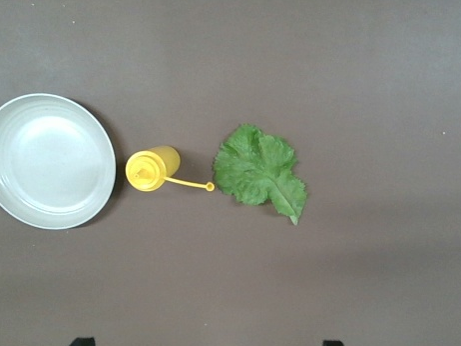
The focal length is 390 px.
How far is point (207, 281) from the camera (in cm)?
63.6
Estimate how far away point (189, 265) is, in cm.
62.8
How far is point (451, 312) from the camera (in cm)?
65.9
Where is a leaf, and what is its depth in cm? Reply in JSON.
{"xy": [253, 162], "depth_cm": 57.9}
